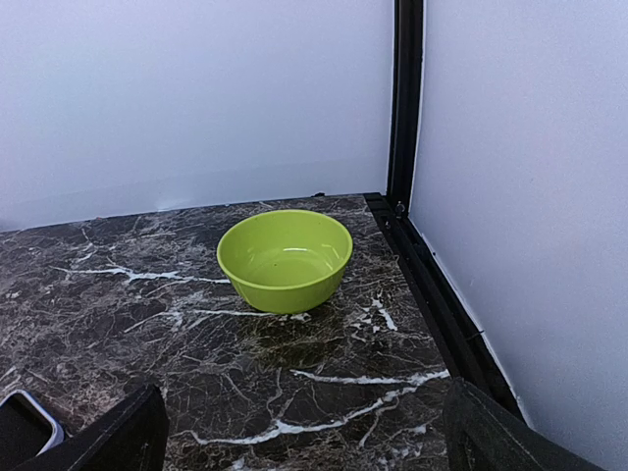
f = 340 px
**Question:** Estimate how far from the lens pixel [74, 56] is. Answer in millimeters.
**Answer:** Estimated at 345mm.

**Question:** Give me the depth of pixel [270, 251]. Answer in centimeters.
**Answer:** Close to 32.3cm.

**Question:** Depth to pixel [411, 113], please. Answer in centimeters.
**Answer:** Somewhere near 42.0cm.

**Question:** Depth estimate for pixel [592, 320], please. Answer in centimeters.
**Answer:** Estimated at 15.8cm.

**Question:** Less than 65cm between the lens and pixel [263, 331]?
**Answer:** yes

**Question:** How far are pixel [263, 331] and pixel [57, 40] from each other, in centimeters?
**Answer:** Approximately 47.5cm.

